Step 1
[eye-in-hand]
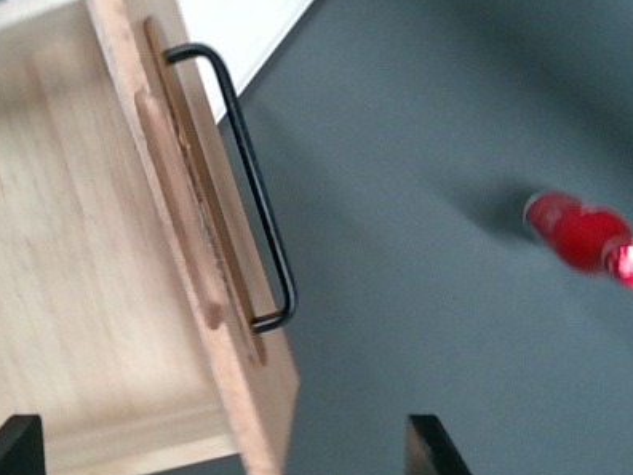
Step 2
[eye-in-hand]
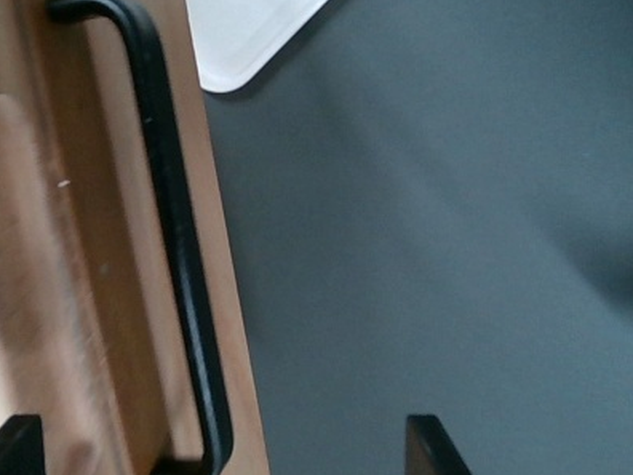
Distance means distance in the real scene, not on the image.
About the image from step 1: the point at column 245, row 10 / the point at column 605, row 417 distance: 52.1 cm.
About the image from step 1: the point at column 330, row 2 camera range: 57.0 cm.
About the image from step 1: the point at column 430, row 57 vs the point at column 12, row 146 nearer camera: The point at column 12, row 146.
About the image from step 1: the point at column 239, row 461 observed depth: 66.1 cm.
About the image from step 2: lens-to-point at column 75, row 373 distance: 18.4 cm.
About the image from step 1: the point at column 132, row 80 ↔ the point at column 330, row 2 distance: 32.1 cm.
